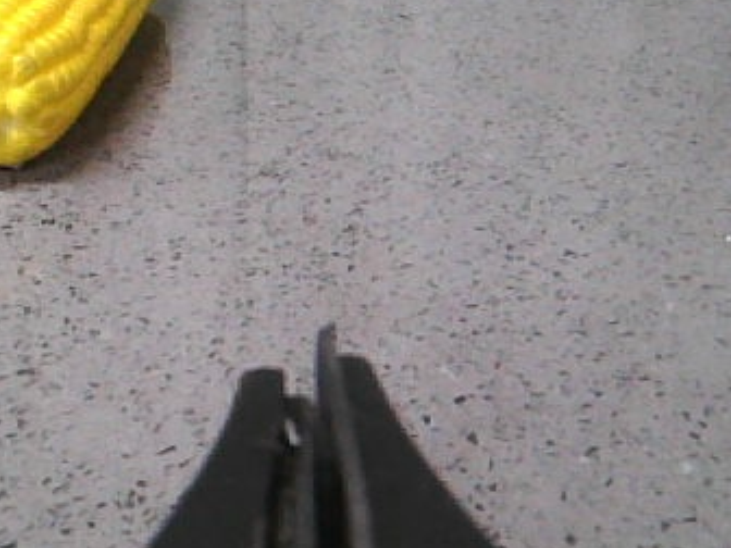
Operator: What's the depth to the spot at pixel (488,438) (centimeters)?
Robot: 22.4 centimeters.
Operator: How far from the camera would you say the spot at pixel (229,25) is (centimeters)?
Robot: 39.5 centimeters.
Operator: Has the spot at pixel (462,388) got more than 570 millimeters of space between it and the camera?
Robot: No.
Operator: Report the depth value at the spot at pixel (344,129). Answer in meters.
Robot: 0.331 meters.
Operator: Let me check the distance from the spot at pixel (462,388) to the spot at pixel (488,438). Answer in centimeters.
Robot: 1.5 centimeters.
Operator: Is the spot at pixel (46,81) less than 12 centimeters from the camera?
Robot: No.
